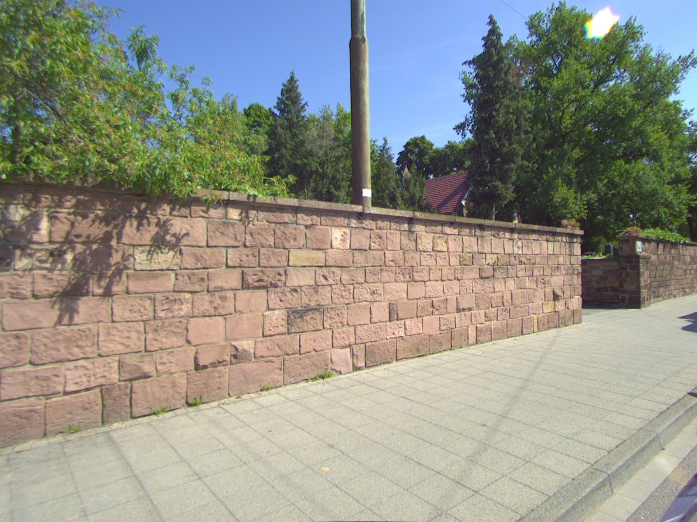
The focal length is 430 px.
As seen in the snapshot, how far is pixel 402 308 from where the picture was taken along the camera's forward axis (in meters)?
5.74

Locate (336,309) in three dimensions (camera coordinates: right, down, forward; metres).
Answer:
(-0.13, 0.54, 5.04)

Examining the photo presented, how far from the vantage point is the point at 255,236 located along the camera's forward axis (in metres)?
4.45

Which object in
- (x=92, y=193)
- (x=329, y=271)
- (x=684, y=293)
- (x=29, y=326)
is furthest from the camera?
(x=684, y=293)

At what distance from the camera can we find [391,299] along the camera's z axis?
5661mm

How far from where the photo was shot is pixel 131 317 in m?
3.74

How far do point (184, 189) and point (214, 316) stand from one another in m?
1.18

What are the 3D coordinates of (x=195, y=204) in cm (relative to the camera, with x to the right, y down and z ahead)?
(-141, -51, 406)

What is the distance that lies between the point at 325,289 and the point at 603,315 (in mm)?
8722

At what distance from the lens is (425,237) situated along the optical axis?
6.07 meters

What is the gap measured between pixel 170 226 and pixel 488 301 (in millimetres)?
5002

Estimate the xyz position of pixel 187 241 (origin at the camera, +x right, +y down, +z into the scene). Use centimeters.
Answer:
(-147, -17, 401)

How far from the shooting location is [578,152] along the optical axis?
32986 mm

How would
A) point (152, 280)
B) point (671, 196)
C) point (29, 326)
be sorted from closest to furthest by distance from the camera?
1. point (29, 326)
2. point (152, 280)
3. point (671, 196)

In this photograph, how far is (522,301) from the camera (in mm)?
7584

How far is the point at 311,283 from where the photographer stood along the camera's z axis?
15.9ft

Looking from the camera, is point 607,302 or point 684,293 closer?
point 607,302

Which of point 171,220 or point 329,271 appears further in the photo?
point 329,271

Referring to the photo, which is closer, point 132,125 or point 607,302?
point 132,125

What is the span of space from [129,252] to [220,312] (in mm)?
956

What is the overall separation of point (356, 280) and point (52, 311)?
3006mm

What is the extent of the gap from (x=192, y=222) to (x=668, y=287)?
51.3 feet

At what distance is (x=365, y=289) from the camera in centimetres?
534
